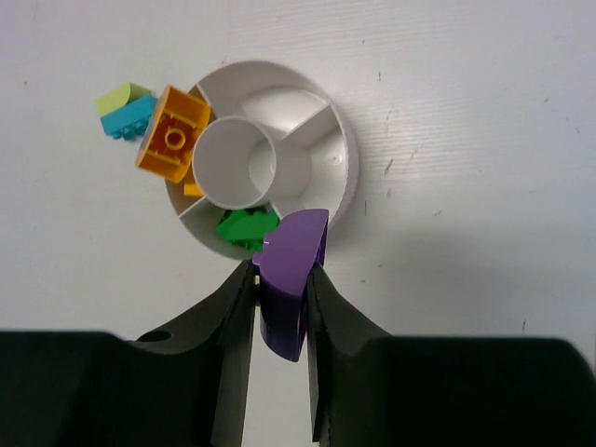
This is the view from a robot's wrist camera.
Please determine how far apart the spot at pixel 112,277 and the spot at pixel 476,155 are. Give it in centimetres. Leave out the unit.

41.5

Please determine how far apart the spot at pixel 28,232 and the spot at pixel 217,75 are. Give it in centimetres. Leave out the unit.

36.8

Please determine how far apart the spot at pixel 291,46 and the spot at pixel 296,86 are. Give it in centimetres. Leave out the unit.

5.7

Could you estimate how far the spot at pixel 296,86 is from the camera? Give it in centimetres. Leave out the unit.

31.4

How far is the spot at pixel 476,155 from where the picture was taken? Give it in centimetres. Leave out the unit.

30.8

